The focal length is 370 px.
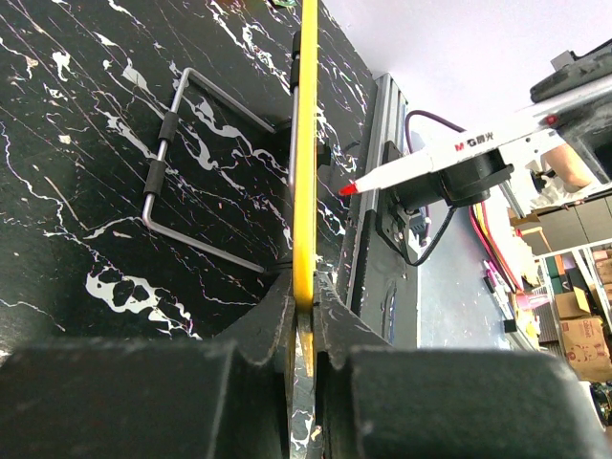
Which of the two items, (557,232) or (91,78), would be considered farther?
(557,232)

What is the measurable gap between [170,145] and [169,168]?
20 mm

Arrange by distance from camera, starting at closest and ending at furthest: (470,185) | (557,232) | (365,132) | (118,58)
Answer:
(118,58)
(470,185)
(365,132)
(557,232)

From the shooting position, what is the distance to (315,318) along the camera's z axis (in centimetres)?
10.3

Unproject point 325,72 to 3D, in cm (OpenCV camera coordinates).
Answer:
(2.6, -22.6, 52.2)

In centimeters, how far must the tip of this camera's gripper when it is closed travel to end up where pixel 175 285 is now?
12.9

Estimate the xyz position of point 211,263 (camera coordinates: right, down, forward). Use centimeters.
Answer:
(-7.0, 2.2, 27.3)

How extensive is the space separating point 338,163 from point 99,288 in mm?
324

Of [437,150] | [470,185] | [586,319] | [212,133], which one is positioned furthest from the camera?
[586,319]

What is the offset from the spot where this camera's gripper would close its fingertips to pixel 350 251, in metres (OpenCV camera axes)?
(0.054, 0.004, 0.301)

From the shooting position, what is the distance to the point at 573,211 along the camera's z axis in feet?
12.720

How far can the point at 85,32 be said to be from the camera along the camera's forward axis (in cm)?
25.2

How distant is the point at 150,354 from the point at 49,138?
23.3cm

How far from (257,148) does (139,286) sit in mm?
180

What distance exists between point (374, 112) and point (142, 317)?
0.558 m

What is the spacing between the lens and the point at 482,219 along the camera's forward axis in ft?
2.743

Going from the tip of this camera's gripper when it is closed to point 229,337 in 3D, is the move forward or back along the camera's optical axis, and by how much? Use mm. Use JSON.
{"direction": "back", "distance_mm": 64}

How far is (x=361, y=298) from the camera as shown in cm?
41.1

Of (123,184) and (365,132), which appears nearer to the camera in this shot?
(123,184)

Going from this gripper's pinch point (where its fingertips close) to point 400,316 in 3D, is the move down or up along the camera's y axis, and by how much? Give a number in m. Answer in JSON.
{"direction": "down", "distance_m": 0.084}

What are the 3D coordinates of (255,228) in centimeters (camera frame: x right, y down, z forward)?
(-4.4, -0.4, 32.0)

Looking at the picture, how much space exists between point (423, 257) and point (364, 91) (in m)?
0.292

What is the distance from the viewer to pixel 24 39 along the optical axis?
0.219 metres

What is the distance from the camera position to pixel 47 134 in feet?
0.697

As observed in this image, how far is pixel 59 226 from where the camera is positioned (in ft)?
0.666

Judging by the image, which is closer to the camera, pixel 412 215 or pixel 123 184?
pixel 123 184

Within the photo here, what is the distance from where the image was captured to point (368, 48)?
693 mm
